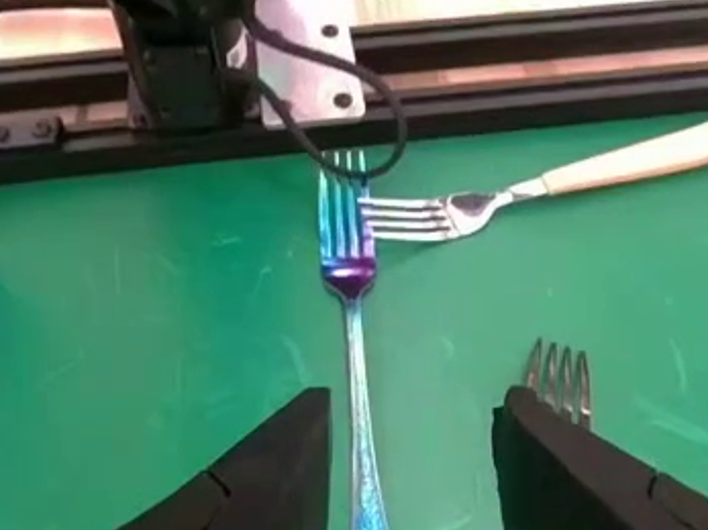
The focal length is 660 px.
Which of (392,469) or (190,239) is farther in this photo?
(190,239)

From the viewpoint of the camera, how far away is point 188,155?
13.27 inches

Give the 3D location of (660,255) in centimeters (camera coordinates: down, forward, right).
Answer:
(-0.4, 31.3, 14.4)

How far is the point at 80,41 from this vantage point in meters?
0.38

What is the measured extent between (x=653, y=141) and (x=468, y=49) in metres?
0.11

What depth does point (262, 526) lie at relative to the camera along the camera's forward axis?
6.1 centimetres

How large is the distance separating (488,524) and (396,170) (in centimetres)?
17.7

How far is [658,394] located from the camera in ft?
0.89

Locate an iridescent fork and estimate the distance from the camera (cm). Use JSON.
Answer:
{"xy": [362, 439], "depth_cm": 25.7}

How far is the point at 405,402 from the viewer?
0.27 m

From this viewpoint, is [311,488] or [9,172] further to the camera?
[9,172]

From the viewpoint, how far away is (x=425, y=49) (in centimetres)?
37.0

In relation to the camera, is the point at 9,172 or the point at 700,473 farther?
the point at 9,172

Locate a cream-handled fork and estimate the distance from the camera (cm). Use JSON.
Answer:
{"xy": [566, 180], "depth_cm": 32.7}

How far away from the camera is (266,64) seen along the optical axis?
1.129ft

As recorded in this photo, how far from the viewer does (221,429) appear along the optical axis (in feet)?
0.85

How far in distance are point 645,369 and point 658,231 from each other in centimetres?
7.7

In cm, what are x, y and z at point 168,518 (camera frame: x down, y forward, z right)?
(2.5, 6.2, -1.8)

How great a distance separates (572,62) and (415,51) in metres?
0.09
